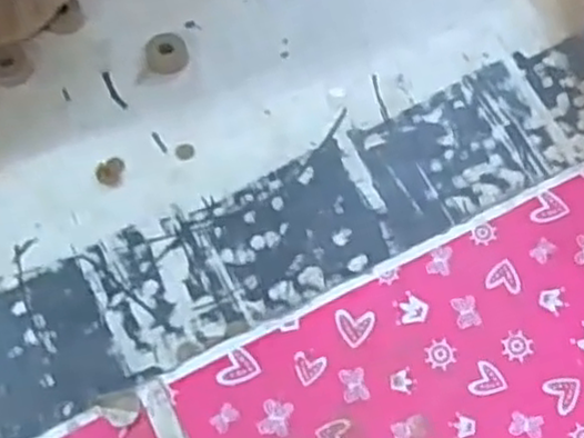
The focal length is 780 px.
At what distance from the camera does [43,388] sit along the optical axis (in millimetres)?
427

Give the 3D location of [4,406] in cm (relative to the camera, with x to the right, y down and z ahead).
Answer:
(-14.8, 9.9, 42.3)

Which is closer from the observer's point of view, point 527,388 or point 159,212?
point 527,388

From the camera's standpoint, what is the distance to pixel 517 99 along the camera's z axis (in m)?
0.480

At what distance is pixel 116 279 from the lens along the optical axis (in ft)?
1.486

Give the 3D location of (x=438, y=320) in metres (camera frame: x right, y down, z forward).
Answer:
(0.081, 0.056, 0.423)

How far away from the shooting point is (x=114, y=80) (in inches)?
20.17

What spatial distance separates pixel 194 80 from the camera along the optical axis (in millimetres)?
510

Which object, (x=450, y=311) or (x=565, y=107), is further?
(x=565, y=107)

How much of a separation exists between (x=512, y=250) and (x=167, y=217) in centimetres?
20.0

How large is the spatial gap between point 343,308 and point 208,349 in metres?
0.077

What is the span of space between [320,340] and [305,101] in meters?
0.154

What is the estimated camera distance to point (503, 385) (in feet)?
1.318

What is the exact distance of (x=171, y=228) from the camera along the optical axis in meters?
0.463

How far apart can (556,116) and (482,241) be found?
98 mm

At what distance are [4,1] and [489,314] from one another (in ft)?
1.158

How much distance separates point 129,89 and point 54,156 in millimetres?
61

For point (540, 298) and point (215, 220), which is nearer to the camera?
point (540, 298)

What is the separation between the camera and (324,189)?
1.528ft

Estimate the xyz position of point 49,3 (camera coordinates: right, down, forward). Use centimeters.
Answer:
(-14.6, -12.9, 51.6)

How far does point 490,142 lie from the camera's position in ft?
1.537
